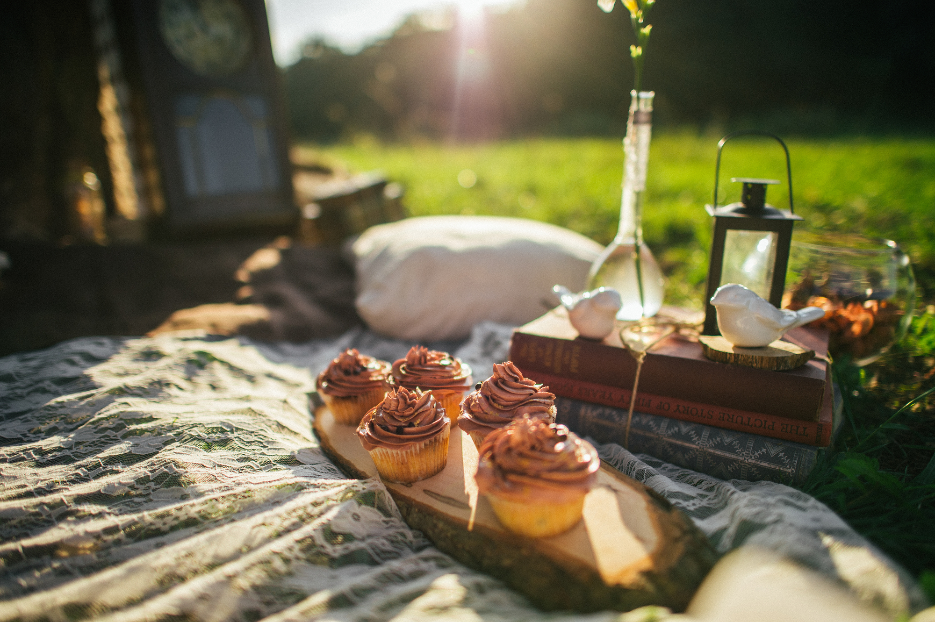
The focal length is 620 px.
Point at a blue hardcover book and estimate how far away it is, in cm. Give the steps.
Position in the image: (695, 444)
Edges: (558, 416), (813, 463)
Apparent size = √((813 − 558)² + (463 − 416)²) = 259 px
Physical size ≈ 19.3 cm
Distance from the camera = focal length × physical size ÷ apparent size = 620 × 19.3 ÷ 259 = 46.2 cm
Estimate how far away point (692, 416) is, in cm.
46.8
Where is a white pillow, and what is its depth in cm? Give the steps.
Position in the image: (463, 274)
Edges: (357, 285), (602, 249)
Apparent size = √((602 − 357)² + (285 − 249)²) = 248 px
Physical size ≈ 30.2 cm
Distance from the camera = focal length × physical size ÷ apparent size = 620 × 30.2 ÷ 248 = 75.5 cm
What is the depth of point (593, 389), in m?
0.504
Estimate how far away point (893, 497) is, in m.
0.412
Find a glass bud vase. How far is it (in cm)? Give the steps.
Position in the image: (628, 242)
Edges: (628, 318), (641, 90)
Apparent size = √((641 − 628)² + (318 − 90)²) = 228 px
Physical size ≈ 20.6 cm
Distance from the camera = focal length × physical size ÷ apparent size = 620 × 20.6 ÷ 228 = 56.0 cm
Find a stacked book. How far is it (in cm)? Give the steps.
Position in the image: (686, 400)
Edges: (512, 361), (832, 433)
Apparent size = √((832 − 512)² + (433 − 361)²) = 328 px
Physical size ≈ 24.6 cm
Distance from the camera = focal length × physical size ÷ apparent size = 620 × 24.6 ÷ 328 = 46.5 cm
